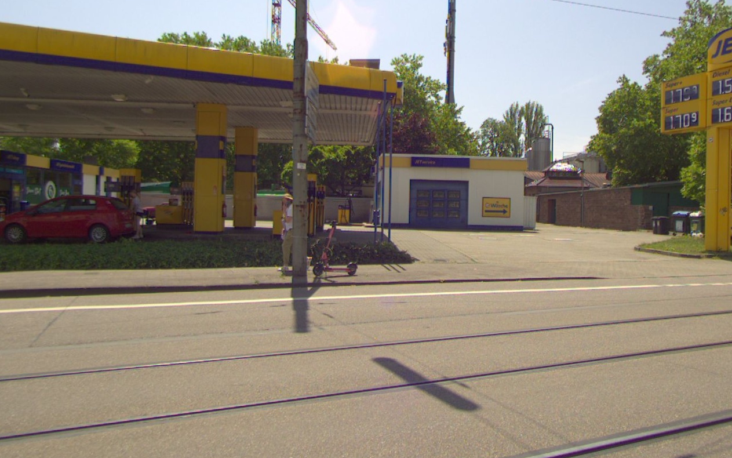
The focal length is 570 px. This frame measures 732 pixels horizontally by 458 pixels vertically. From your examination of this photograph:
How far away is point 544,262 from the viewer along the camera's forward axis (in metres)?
16.4

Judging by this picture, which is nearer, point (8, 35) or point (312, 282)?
point (312, 282)

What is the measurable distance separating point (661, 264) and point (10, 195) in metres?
32.2

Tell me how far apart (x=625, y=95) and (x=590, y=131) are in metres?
4.30

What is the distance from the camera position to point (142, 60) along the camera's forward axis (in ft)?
50.1

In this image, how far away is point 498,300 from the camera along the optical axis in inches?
355

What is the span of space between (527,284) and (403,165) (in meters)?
25.0

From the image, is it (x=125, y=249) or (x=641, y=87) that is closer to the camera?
(x=125, y=249)

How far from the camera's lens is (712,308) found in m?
9.05

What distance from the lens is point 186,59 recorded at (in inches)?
618

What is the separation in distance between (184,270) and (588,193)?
42.5 meters

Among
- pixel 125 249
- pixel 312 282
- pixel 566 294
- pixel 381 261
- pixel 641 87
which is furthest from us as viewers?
pixel 641 87

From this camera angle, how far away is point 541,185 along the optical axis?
61.8 metres

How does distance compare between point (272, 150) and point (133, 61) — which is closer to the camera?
point (133, 61)

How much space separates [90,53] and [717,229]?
2178cm

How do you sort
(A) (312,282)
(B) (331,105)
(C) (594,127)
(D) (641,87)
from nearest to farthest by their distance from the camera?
(A) (312,282)
(B) (331,105)
(D) (641,87)
(C) (594,127)

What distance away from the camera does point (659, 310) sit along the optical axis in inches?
347

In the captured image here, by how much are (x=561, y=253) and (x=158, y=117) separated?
61.7 ft

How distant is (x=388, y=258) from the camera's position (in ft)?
50.5

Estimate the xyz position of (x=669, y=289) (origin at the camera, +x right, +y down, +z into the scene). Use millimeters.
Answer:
(6006, 1146, 11187)

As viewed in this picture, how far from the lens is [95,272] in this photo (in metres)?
11.4

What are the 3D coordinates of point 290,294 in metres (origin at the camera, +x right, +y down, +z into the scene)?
(-1.25, 1.04, 9.58)

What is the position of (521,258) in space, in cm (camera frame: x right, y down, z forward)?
(460, 85, 1679)
